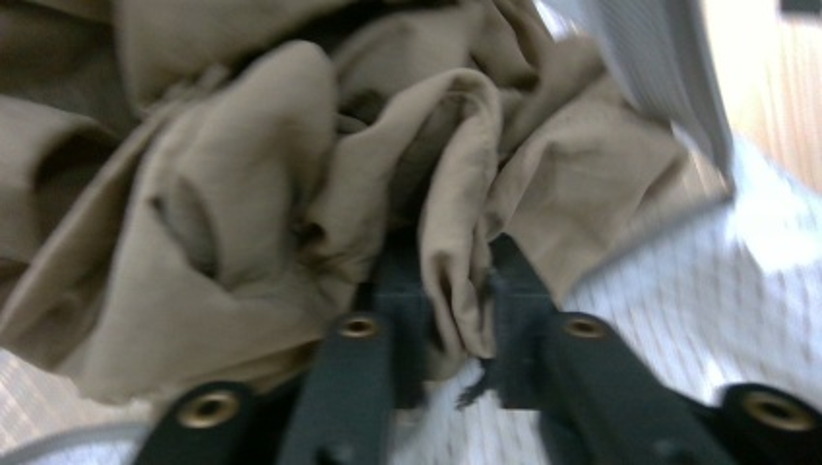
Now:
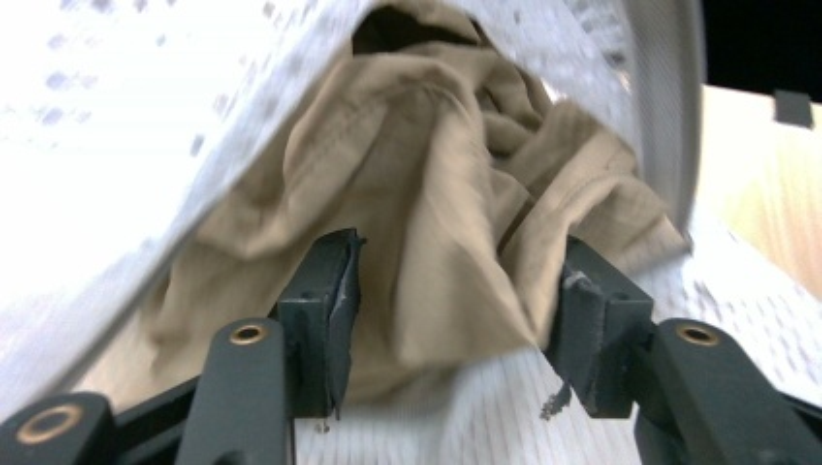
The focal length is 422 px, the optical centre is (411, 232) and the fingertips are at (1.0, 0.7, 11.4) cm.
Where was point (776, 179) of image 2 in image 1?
[777, 78]
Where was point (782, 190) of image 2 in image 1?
[784, 89]
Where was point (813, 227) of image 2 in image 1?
[817, 125]
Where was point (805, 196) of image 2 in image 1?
[809, 94]
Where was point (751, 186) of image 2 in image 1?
[751, 88]
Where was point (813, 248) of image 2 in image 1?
[816, 147]
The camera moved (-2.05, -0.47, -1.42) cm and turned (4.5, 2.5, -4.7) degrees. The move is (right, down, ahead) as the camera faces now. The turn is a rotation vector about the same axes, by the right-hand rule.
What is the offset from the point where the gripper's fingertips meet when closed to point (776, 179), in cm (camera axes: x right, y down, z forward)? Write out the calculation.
Match in image 1: (777, 78)
Lens distortion: too large to triangulate
Depth ~ 25.7 cm
Right of the camera ~ 22.5 cm
Down from the camera ~ -3.3 cm
Offset = (right, down, depth) - fingertips = (22.5, -3.3, 25.7) - (1.0, 0.7, 11.4) = (21.5, -4.0, 14.3) cm
Between the fingers? no
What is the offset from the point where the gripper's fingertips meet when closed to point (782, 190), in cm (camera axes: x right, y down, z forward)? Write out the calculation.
Match in image 1: (784, 89)
Lens distortion: too large to triangulate
Depth ~ 24.9 cm
Right of the camera ~ 22.1 cm
Down from the camera ~ -2.5 cm
Offset = (right, down, depth) - fingertips = (22.1, -2.5, 24.9) - (1.0, 0.7, 11.4) = (21.1, -3.2, 13.5) cm
Between the fingers? no
